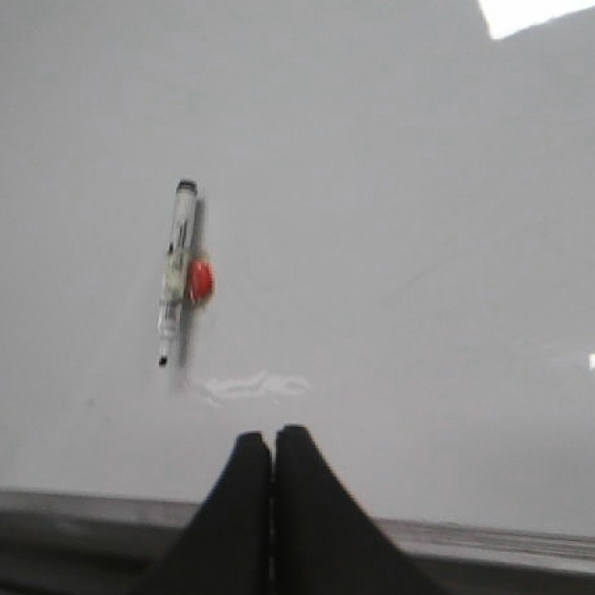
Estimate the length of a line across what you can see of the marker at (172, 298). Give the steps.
True size ~ 13.5 cm
Edge pixels: (163, 366), (188, 180)
Size in the image = sqrt((188 - 163)**2 + (366 - 180)**2) = 188 px
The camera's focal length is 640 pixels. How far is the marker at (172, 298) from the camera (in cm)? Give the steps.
Depth = focal length * true size / size in the image = 640 * 13.5 / 188 = 46.0 cm
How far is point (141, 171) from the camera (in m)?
0.51
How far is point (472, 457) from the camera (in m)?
0.35
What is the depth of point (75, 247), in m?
0.54
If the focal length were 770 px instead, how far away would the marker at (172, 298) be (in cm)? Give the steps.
Depth = focal length * true size / size in the image = 770 * 13.5 / 188 = 55.3 cm
